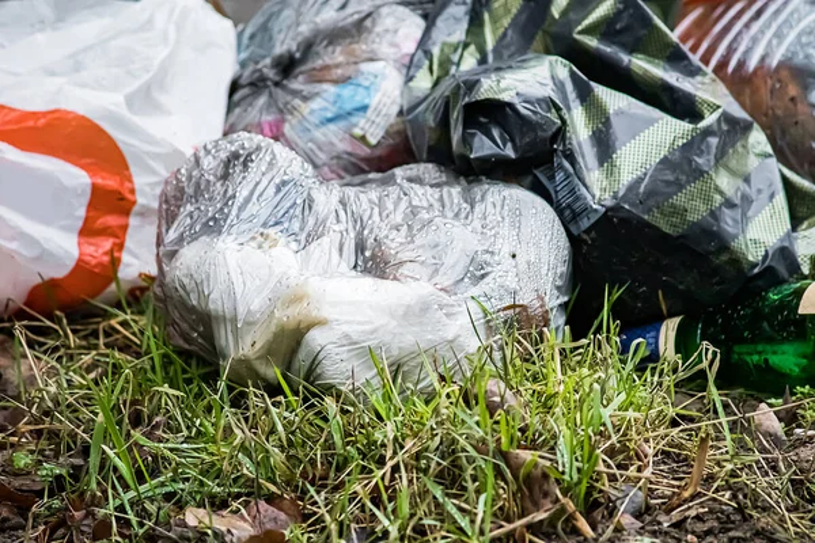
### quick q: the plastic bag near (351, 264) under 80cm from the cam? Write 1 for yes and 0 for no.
0

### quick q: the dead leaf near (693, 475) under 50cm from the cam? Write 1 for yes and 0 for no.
0

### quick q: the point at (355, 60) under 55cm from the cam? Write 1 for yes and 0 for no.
0

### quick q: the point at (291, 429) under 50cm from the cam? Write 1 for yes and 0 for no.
0

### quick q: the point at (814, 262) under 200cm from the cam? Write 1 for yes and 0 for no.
1

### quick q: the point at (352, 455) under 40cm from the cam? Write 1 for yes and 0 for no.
0

